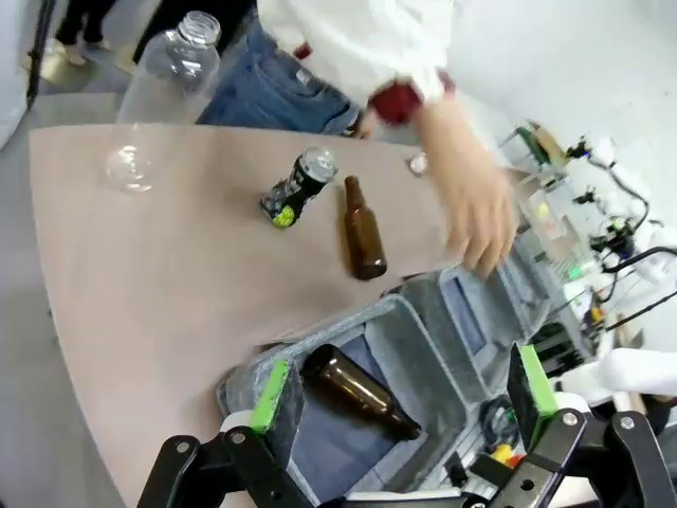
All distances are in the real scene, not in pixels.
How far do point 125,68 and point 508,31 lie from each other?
2.821 m

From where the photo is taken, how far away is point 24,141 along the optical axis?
1128 mm

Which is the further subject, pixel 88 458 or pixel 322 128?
pixel 88 458

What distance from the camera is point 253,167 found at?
1.930 ft

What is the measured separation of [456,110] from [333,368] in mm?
330

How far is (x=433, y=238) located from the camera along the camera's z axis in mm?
838

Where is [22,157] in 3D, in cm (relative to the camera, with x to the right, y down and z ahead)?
(-124.9, -40.7, 110.7)

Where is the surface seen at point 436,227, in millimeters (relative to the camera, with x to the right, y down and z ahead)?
(229, -77, 872)

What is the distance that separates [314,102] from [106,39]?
1718mm

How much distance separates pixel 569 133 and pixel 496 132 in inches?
56.71

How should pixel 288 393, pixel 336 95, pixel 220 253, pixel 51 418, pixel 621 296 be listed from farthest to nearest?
pixel 621 296 → pixel 51 418 → pixel 336 95 → pixel 220 253 → pixel 288 393

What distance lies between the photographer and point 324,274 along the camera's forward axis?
574 mm

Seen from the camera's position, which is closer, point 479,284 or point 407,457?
point 407,457

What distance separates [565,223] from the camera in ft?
7.402

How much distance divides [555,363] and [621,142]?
223.8 centimetres

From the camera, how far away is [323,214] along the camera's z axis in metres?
0.640

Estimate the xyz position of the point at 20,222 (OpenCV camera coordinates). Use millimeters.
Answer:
(-1145, -134, 1037)

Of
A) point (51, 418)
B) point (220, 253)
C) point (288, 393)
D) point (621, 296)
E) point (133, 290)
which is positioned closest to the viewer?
point (288, 393)

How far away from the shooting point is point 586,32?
2.516m

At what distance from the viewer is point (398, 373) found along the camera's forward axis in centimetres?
55.7

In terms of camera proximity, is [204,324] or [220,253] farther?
[220,253]

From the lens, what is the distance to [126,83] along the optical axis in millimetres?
1586

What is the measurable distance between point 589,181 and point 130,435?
367.9cm
